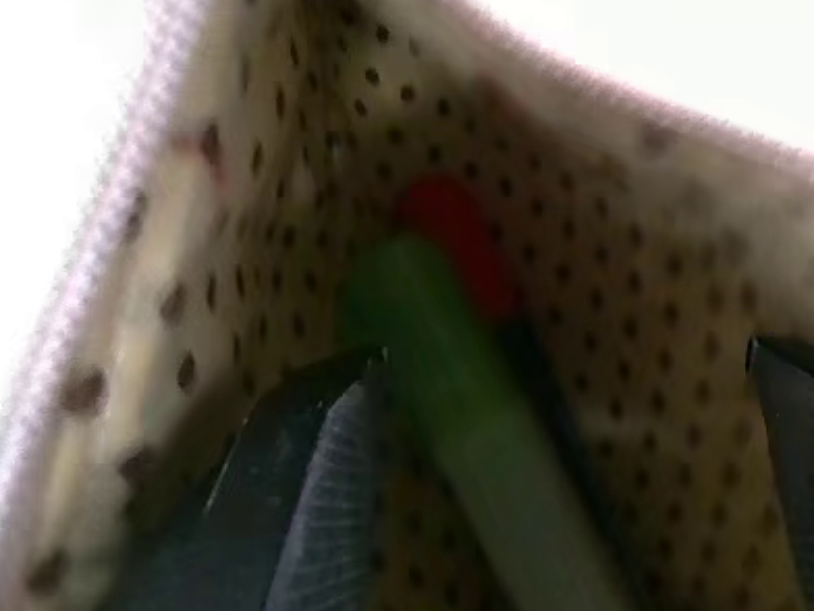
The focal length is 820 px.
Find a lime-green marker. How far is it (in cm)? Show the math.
Location: (405, 306)
Edges: (489, 555), (579, 503)
Size in the image = sqrt((579 - 489)^2 + (555 - 503)^2) = 104 px
Real size: about 1.6 cm
Depth = focal length * real size / size in the image = 820 * 1.6 / 104 = 12.6 cm
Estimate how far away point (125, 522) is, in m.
0.069
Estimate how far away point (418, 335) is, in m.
0.127
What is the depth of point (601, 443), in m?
0.139
